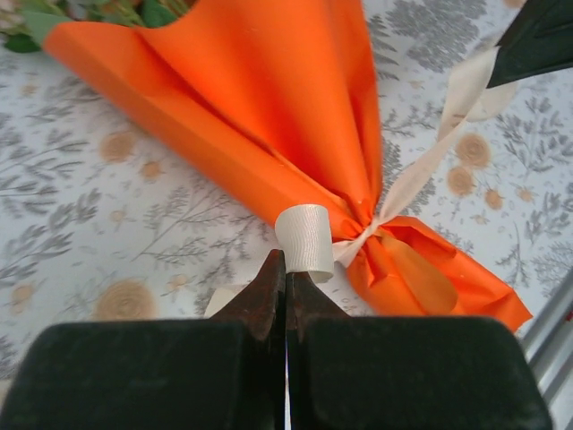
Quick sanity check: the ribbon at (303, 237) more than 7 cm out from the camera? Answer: Yep.
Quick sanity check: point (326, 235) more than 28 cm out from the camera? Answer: Nope.
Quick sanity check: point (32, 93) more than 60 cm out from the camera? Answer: Nope.
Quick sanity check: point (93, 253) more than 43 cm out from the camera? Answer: Nope.
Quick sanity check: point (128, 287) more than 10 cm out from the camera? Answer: Yep.
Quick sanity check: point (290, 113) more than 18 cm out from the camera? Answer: Yep.
